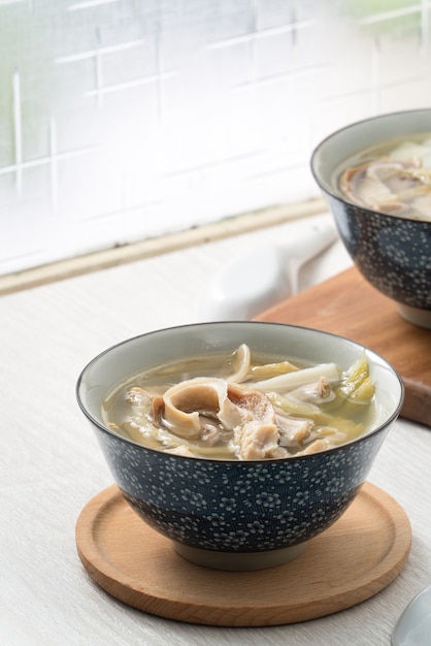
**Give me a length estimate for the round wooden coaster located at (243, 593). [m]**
Approximately 0.119 meters.

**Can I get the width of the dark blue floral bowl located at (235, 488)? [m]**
Approximately 0.099 meters.

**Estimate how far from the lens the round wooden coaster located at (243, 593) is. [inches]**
Approximately 28.5 inches.

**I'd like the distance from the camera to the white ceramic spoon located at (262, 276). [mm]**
Approximately 997 millimeters.

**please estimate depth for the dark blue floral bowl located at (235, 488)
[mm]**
Approximately 693 millimeters.

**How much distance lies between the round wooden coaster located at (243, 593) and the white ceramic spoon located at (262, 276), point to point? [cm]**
Approximately 30.0 centimeters.

